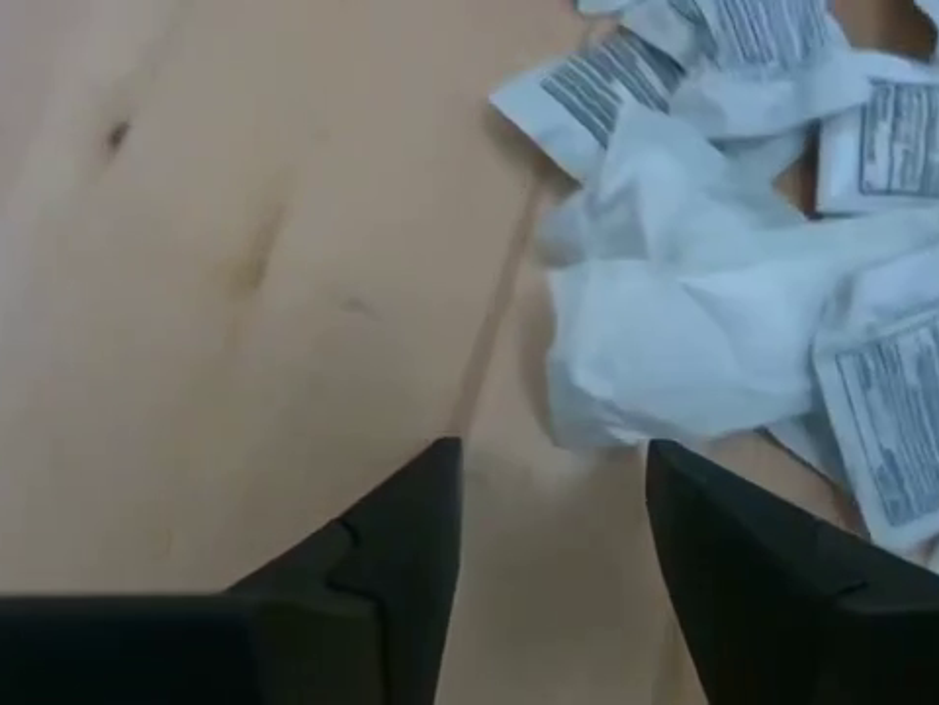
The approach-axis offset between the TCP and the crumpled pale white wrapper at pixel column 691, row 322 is 9 millimetres.
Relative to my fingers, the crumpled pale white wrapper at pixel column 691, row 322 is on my right.
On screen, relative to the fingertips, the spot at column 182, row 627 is lower.
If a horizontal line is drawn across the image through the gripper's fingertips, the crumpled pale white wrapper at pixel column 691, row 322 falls above it.
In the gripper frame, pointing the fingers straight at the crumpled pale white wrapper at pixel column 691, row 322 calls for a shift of 24 millimetres to the right and 22 millimetres up.
